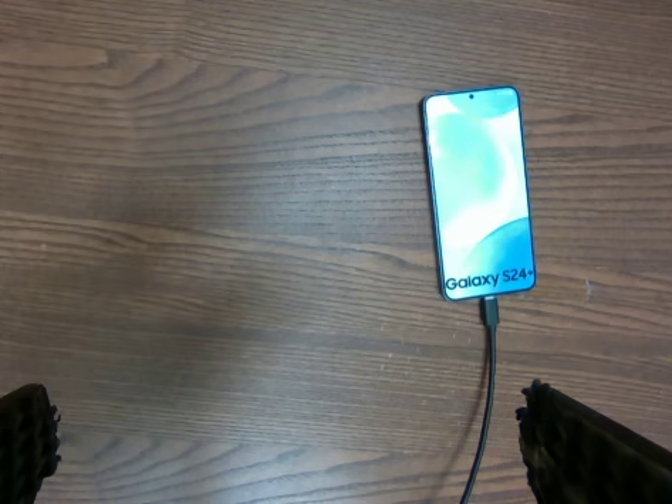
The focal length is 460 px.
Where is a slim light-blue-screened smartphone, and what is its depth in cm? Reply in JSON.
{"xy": [472, 118], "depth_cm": 34.4}
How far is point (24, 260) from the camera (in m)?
0.336
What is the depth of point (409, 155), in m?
0.351
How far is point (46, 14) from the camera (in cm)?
32.5
